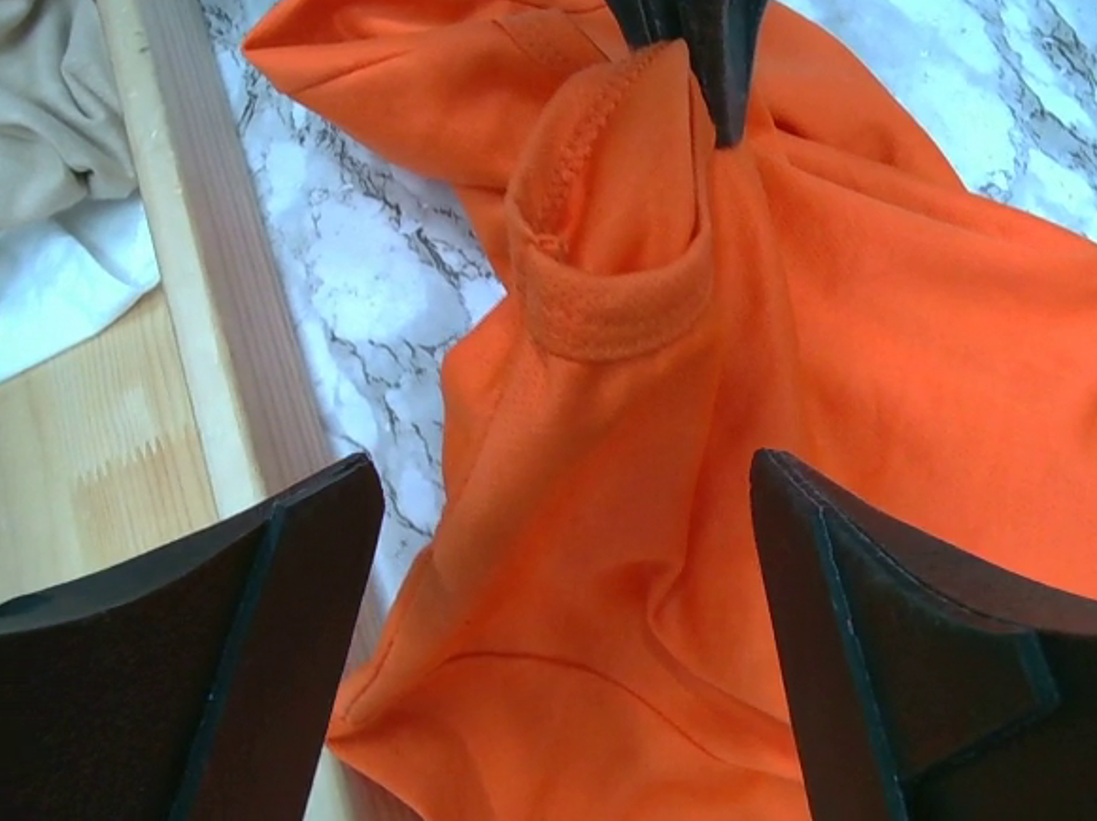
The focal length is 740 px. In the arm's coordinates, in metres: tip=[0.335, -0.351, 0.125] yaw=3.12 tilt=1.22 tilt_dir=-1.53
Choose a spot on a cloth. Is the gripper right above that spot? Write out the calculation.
Cloth: pixel (801, 291)
Going straight down, the gripper lands at: (564, 469)
Error right in the picture ≈ 0.056 m
Error up in the picture ≈ 0.057 m
Picture right, in the arm's axes = (cos(yaw), sin(yaw)) = (cos(3.12), sin(3.12)) = (-1.000, 0.022)
Picture up, in the arm's axes = (-sin(yaw), cos(yaw)) = (-0.022, -1.000)
Move = error right × picture right + error up × picture up = 0.056 × (-1.000, 0.022) + 0.057 × (-0.022, -1.000) = (-0.057, -0.056) m
Target = tip + move = (0.335, -0.351) + (-0.057, -0.056) = (0.278, -0.407) m
Length of the move = √((-0.057)² + (-0.056)²) = 0.080 m
Lined up (within 0.02 m)? 0.080 ≥ 0.02, so no
